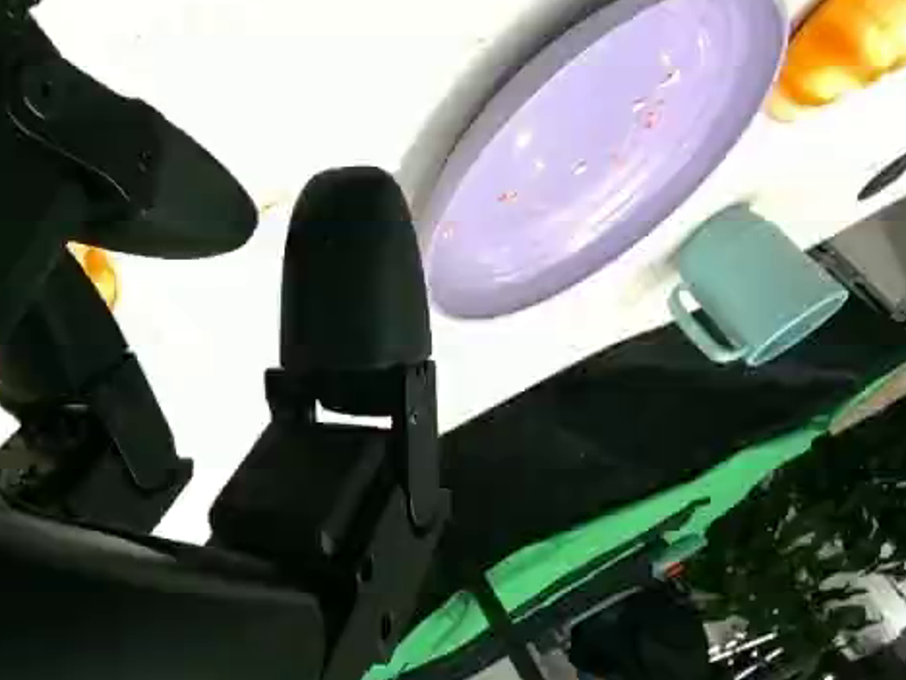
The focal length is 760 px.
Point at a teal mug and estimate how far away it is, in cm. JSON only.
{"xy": [754, 289], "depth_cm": 51.3}
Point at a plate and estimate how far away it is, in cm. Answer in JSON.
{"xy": [610, 136], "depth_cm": 36.8}
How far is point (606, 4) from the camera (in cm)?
29.2
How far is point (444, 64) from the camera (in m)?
0.28
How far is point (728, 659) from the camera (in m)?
4.23
